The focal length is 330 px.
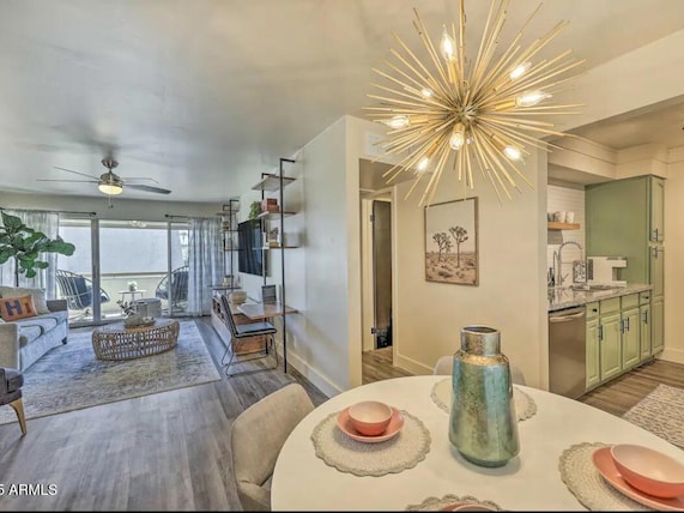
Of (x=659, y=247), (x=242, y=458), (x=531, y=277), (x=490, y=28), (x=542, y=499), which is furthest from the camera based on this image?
(x=659, y=247)

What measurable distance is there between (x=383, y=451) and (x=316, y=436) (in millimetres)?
246

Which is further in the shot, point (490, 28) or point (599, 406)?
point (599, 406)

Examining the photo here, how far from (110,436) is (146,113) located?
98.2 inches

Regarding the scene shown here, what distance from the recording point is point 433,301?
3.23 meters

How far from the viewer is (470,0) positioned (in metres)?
1.54

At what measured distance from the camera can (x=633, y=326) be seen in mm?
3275

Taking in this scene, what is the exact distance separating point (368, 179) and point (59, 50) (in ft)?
7.86

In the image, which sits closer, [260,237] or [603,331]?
[603,331]

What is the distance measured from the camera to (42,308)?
4.91 meters

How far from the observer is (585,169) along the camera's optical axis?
328 centimetres

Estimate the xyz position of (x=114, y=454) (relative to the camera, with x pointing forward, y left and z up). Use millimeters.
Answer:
(2224, 1505, -1313)

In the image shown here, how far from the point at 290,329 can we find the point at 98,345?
2381mm

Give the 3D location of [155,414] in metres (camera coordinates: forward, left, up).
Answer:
(2.78, 1.55, -1.31)

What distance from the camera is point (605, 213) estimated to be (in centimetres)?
381

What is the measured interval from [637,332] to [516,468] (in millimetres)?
3488

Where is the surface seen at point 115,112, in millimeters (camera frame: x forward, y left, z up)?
(2662, 1793, 1146)

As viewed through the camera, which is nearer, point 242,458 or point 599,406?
point 242,458

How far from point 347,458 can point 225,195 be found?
598cm

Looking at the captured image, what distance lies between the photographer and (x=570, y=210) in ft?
12.4

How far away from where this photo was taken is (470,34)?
5.73 feet

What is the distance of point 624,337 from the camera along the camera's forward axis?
10.4 feet

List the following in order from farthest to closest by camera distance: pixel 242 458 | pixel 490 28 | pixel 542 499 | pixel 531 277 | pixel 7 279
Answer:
pixel 7 279 → pixel 531 277 → pixel 490 28 → pixel 242 458 → pixel 542 499
